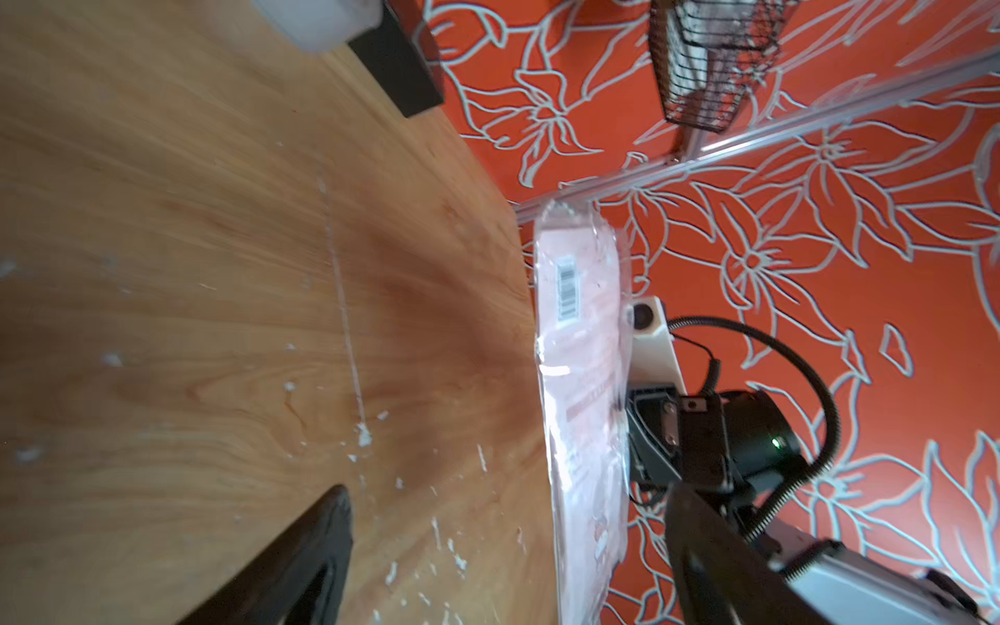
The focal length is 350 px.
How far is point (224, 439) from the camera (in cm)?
13.8
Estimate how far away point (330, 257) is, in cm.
21.6
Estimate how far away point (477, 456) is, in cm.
34.5
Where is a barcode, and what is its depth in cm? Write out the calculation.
Location: (567, 289)
Endpoints: (567, 258), (568, 321)
Size in the image = sqrt((568 - 567)^2 + (321 - 258)^2) = 63 px
True size ≈ 2.6 cm
Distance = focal length * true size / size in the image = 350 * 2.6 / 63 = 14.4 cm
